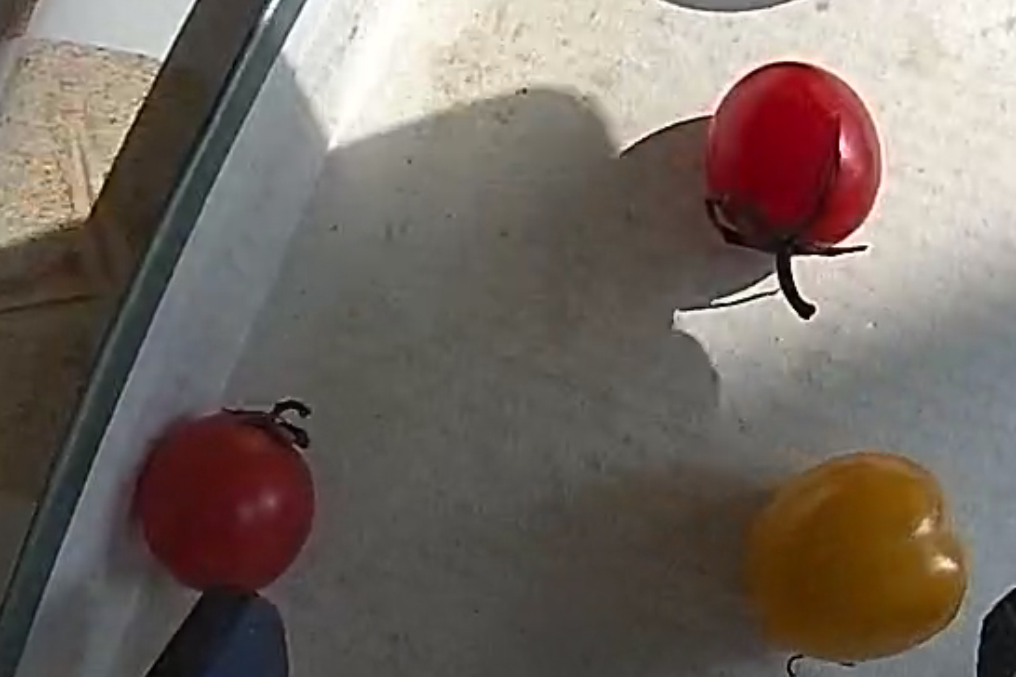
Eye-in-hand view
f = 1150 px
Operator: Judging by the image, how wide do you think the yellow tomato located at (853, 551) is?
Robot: around 0.9 inches
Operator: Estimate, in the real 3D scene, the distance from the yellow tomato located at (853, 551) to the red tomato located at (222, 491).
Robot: around 2.9 inches
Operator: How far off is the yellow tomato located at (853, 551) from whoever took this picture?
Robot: around 4.7 inches
